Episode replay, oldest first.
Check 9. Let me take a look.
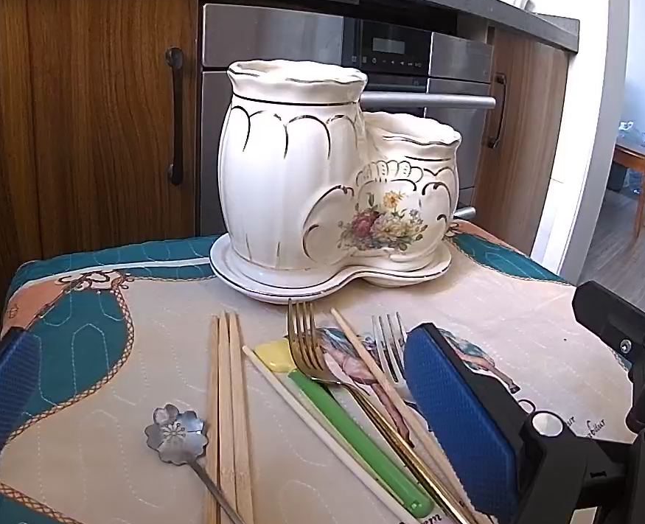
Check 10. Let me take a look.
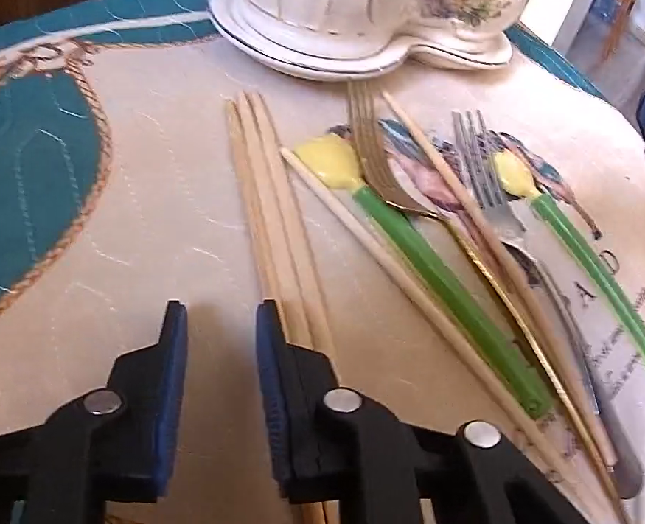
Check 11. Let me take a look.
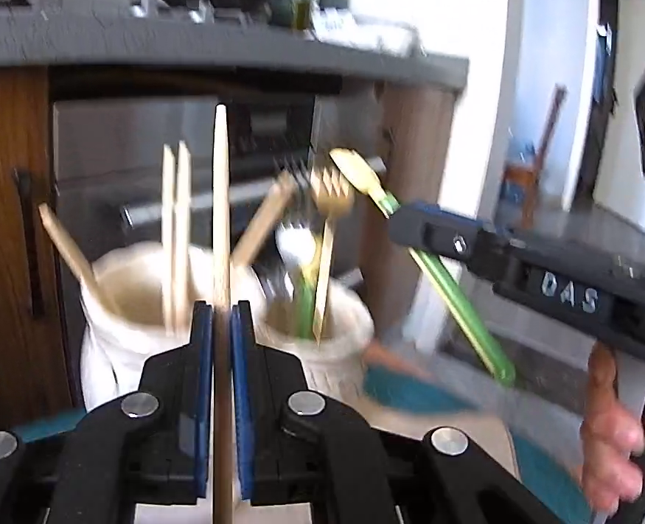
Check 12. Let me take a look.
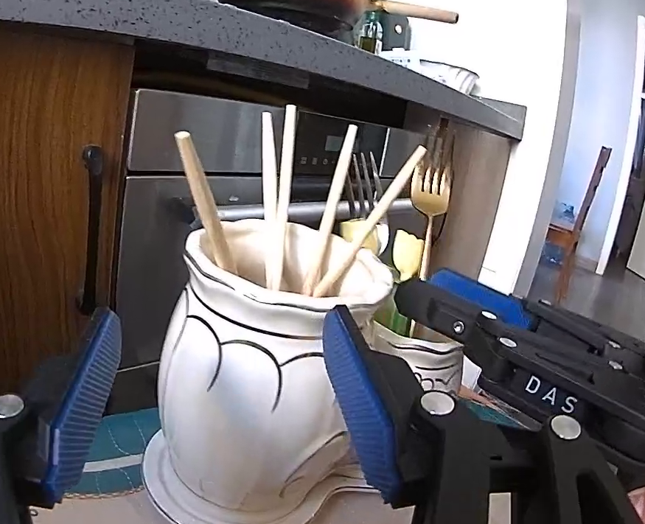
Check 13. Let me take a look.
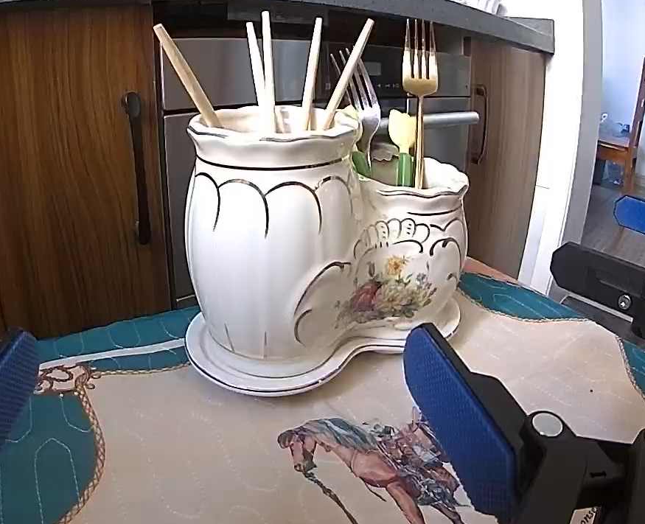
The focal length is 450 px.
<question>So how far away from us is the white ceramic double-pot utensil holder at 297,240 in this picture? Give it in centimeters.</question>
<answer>about 20.0 centimeters</answer>
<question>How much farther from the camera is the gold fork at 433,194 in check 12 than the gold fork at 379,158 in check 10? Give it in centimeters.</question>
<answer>11.1 centimeters</answer>
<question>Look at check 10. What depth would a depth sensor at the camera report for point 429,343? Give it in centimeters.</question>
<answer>about 14.8 centimeters</answer>
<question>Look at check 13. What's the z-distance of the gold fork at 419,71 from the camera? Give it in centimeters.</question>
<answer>about 31.3 centimeters</answer>
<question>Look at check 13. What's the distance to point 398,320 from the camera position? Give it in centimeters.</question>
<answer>about 27.0 centimeters</answer>
